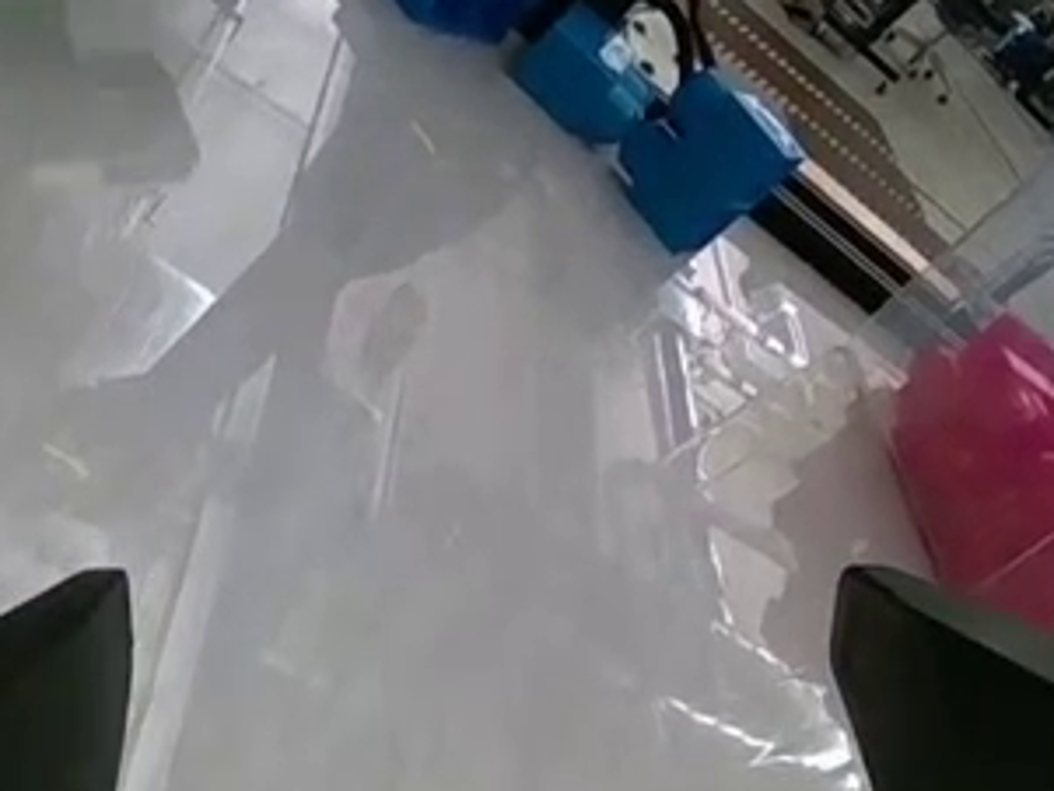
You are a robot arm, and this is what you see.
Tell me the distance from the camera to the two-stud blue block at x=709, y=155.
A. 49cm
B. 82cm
A.
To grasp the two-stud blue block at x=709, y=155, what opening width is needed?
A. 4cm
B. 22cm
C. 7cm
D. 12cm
C.
